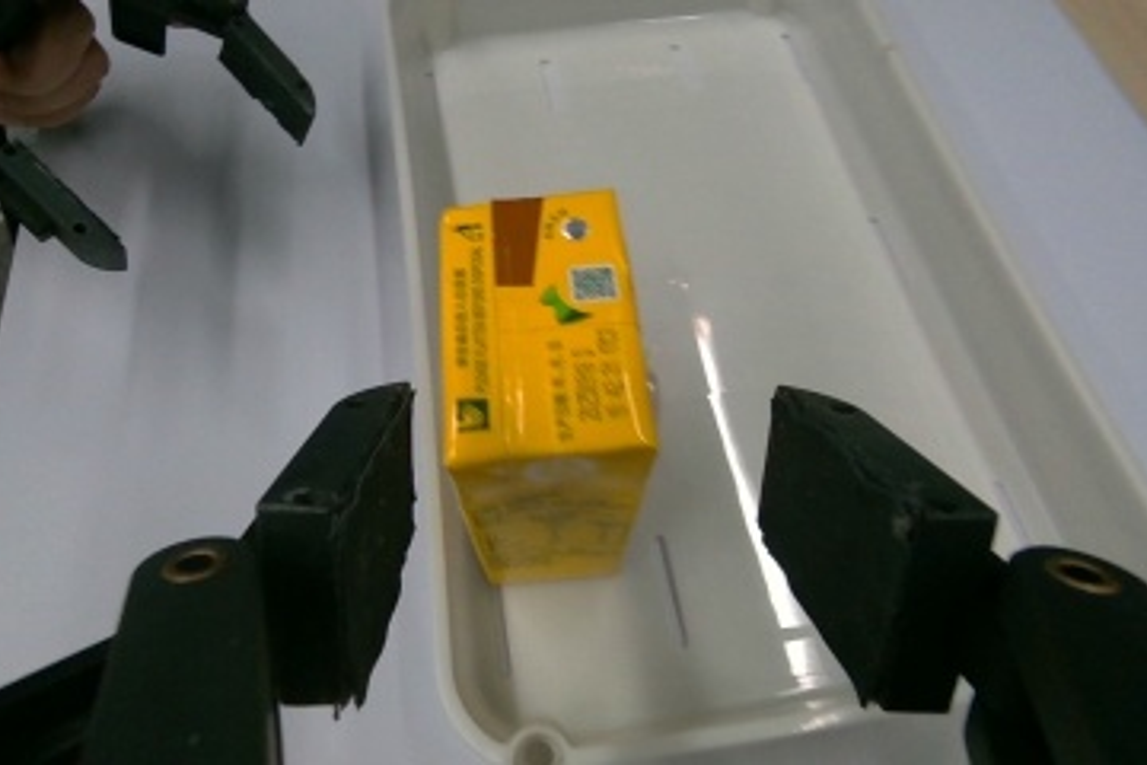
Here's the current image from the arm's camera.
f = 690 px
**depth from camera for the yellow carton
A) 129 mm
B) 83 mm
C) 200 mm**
A

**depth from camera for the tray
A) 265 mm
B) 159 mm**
A

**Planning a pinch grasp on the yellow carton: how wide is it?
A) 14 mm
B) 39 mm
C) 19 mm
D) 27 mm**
B

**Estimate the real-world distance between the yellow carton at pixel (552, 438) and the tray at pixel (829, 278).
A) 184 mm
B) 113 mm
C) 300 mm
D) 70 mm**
A

